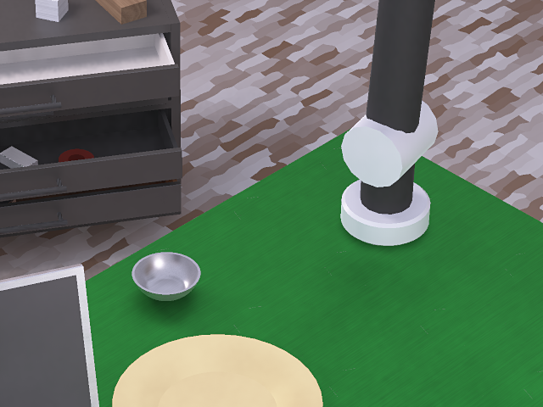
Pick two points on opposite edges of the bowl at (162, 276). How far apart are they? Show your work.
Actual size ≈ 8.1 cm
Edges: (132, 276), (199, 276)
Size in pixels = 199 - 132 = 67 px
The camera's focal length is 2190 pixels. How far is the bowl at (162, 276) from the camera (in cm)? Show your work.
Depth = focal length × actual size / size in pixels = 2190 × 8.1 / 67 = 264.8 cm
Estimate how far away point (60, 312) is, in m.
2.373
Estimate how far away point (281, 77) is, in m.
4.756
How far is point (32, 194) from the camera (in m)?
4.017
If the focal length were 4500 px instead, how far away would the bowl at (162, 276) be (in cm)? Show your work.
Depth = focal length × actual size / size in pixels = 4500 × 8.1 / 67 = 544.0 cm
